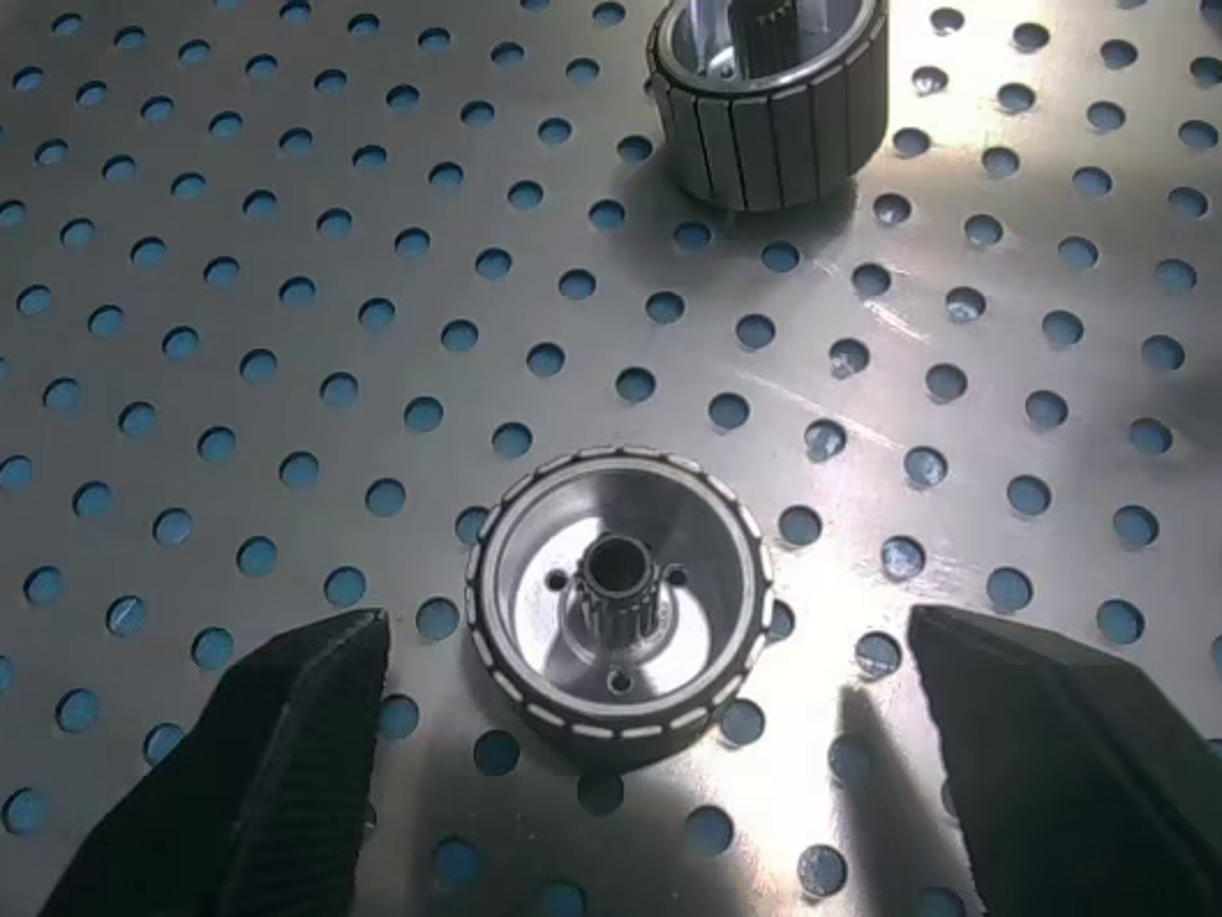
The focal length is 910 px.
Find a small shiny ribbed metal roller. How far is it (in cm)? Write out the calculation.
Pixel: (768, 86)
Edge pixels: (659, 105), (885, 105)
Span in pixels = 885 - 659 = 226 px
Real span ≈ 3.4 cm
Depth = focal length * real span / span in pixels = 910 * 3.4 / 226 = 13.7 cm
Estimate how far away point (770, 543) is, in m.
0.13
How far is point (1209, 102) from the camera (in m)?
0.15
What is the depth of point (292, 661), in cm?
8.4
